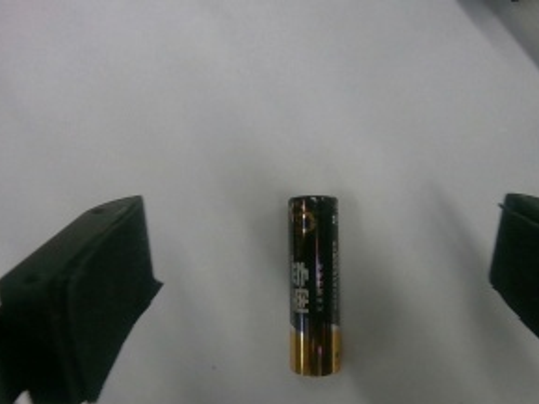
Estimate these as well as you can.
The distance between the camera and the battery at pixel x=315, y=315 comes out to 10.9 centimeters.
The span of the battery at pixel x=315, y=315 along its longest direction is 4.8 centimeters.
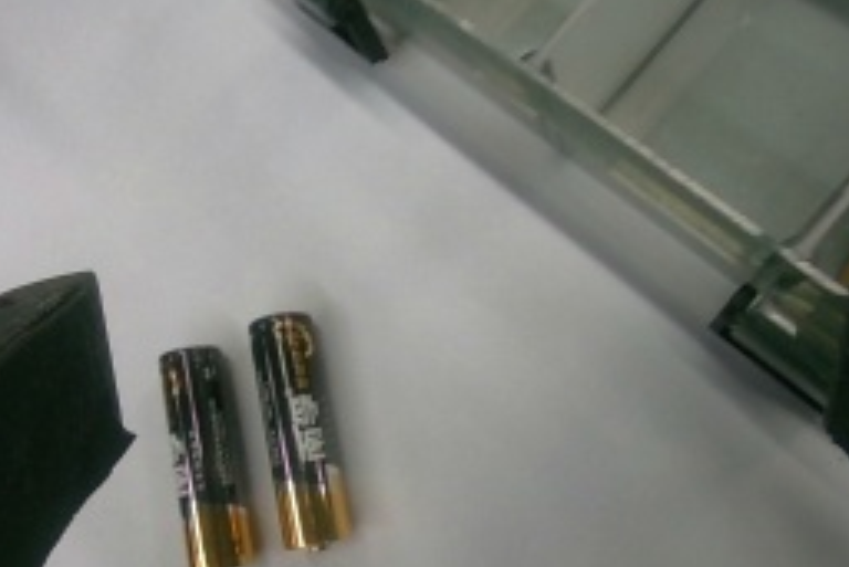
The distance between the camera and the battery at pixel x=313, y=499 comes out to 14.6 centimeters.
